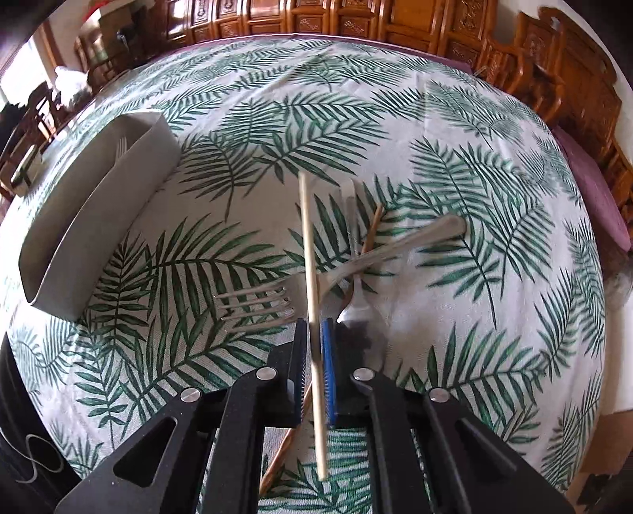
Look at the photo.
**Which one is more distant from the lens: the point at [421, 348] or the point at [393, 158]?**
the point at [393, 158]

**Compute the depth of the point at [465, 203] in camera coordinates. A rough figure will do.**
17 cm

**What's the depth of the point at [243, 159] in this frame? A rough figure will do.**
19 cm

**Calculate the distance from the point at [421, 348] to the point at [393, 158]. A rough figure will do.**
15 cm

